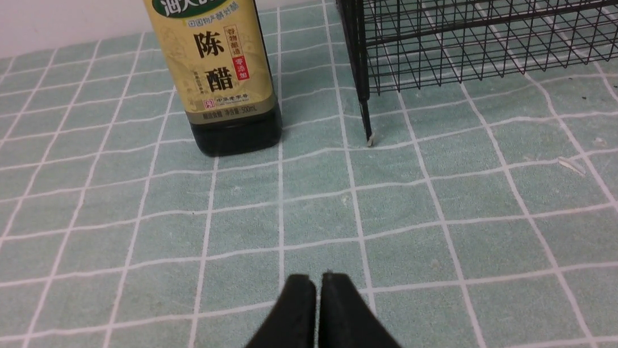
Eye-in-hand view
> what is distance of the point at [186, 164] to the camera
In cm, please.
Approximately 37.1 centimetres.
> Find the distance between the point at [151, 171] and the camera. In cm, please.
Approximately 36.9 centimetres.
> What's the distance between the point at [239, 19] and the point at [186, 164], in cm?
Approximately 11.8 centimetres.
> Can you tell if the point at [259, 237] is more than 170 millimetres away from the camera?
Yes.
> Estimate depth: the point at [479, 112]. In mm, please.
Approximately 372 millimetres.
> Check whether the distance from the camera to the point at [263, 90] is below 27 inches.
Yes.
